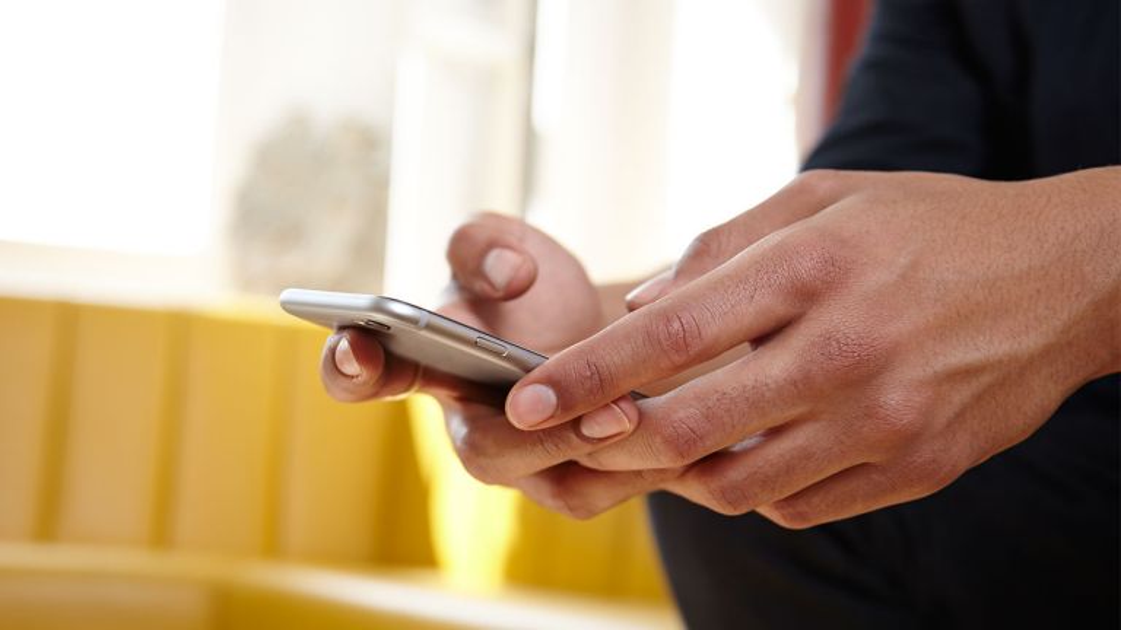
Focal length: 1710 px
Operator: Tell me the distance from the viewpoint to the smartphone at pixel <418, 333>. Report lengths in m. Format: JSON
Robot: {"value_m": 0.513}
